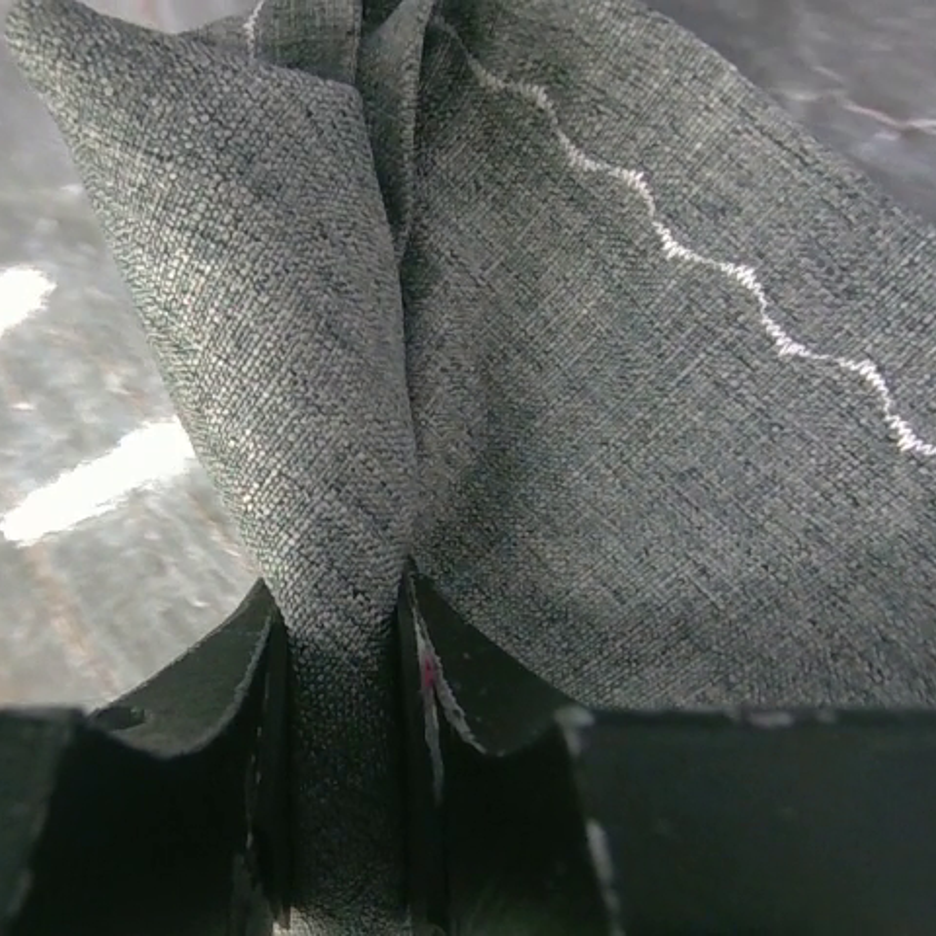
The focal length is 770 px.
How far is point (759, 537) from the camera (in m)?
0.119
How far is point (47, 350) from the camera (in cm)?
19.6
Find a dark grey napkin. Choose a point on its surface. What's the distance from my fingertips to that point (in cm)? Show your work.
Where the fingertips would meet: at (349, 576), depth: about 14.9 cm
Dark grey napkin: at (515, 307), depth: about 13.6 cm
Forward = object depth - fingertip depth = 13.6 - 14.9 = -1.3 cm
Right of the fingertips: about 3.0 cm
Down from the fingertips: about -5.0 cm
Straight-line distance = sqrt(forward^2 + right^2 + down^2) = sqrt((-1.3)^2 + 3.0^2 + (-5.0)^2) = 6.0 cm
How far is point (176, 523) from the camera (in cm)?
18.2
